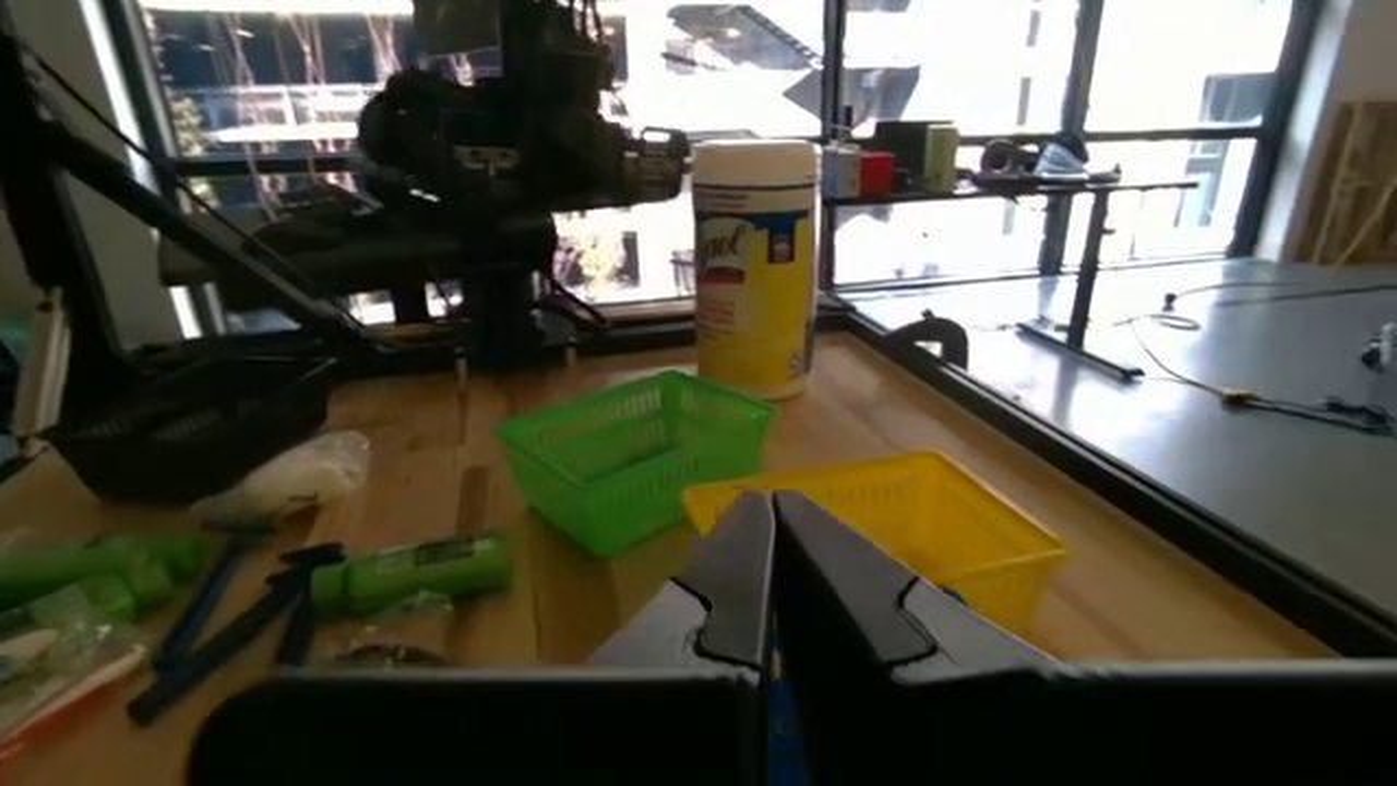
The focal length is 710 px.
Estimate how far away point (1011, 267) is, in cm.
391.1
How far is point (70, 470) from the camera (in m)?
0.517
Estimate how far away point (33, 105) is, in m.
0.552
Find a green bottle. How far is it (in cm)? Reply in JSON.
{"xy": [459, 566], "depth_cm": 36.6}
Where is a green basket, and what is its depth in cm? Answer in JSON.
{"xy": [618, 448], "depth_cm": 50.5}
